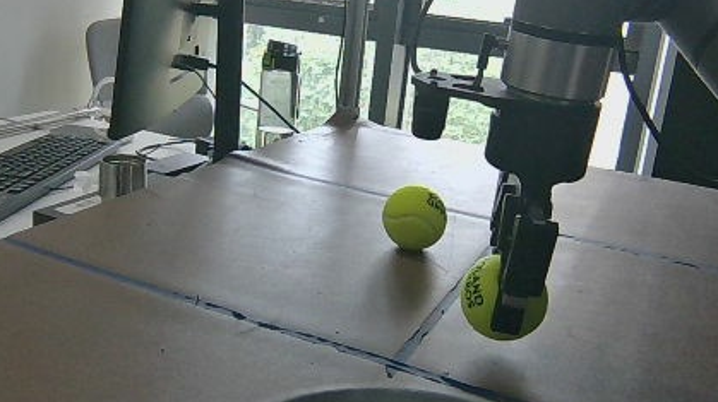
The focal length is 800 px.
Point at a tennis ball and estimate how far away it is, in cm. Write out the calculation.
Pixel: (415, 214)
Edge pixels: (392, 195), (438, 240)
Size in pixels = √((438 − 392)² + (240 − 195)²) = 64 px
Physical size ≈ 6.6 cm
Distance from the camera = focal length × physical size / size in pixels = 800 × 6.6 / 64 = 82.5 cm
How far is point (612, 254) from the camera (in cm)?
88.5
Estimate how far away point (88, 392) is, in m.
0.519
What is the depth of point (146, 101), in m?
1.093
